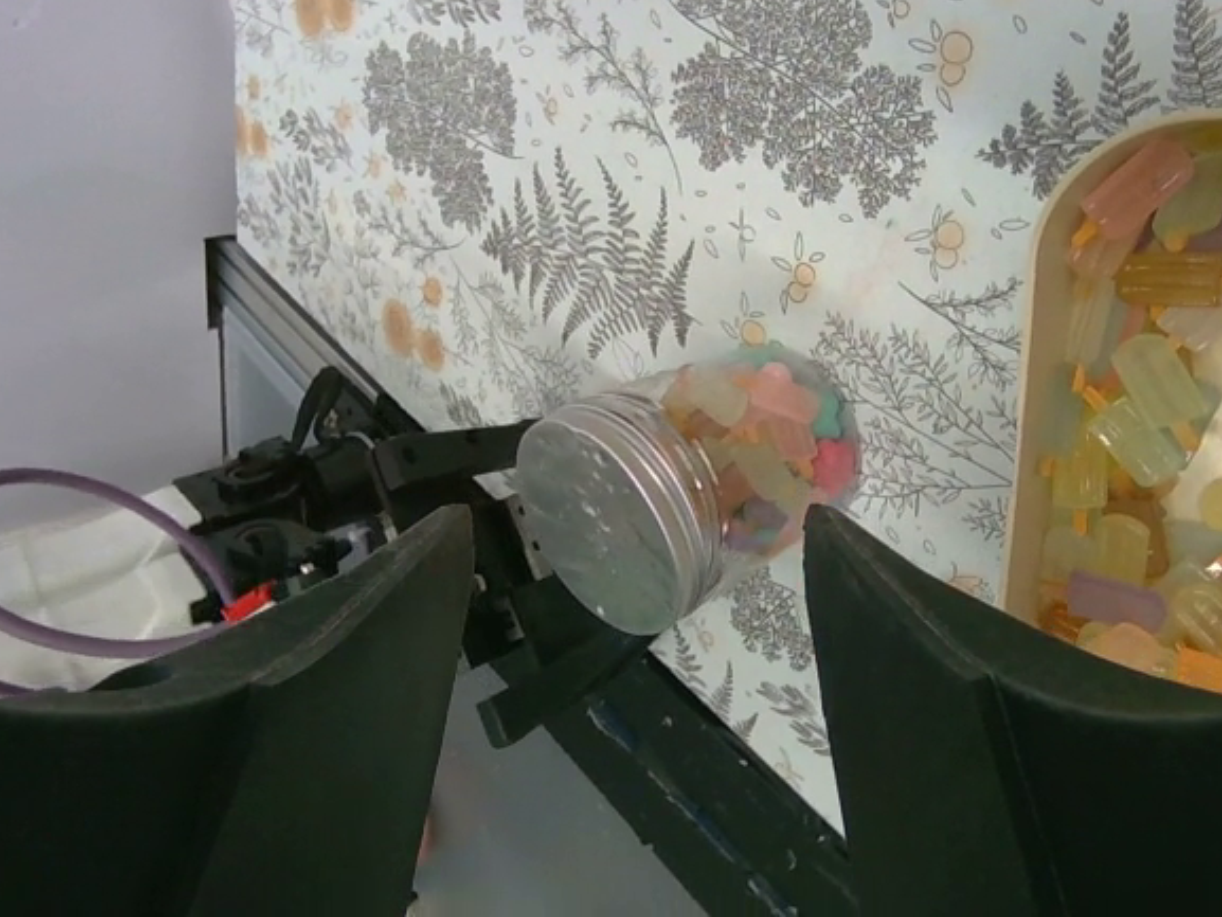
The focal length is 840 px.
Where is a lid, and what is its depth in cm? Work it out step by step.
Position in the image: (608, 473)
Opposite edges: (553, 416), (694, 604)
Apparent span = √((694 − 553)² + (604 − 416)²) = 235 px
True span ≈ 7.9 cm
Depth = focal length × true span / apparent span = 840 × 7.9 / 235 = 28.2 cm
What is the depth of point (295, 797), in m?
0.074
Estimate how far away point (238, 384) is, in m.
0.808
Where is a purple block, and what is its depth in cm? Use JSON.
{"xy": [1106, 600], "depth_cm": 25.8}
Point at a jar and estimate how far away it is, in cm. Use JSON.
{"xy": [666, 483], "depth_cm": 27.0}
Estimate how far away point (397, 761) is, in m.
0.103
